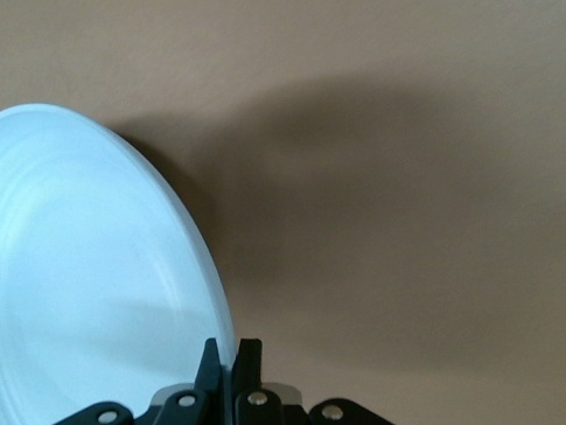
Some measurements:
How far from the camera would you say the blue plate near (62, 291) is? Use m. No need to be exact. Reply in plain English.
The depth at the blue plate near (62, 291) is 0.22 m.

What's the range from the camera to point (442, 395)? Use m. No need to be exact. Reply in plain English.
Seen from the camera, point (442, 395) lies at a depth of 0.31 m.

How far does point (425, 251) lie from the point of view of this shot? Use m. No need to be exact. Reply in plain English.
Looking through the camera, point (425, 251) is about 0.29 m away.

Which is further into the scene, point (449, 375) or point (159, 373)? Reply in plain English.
Of point (449, 375) and point (159, 373), the more remote from the camera is point (449, 375).

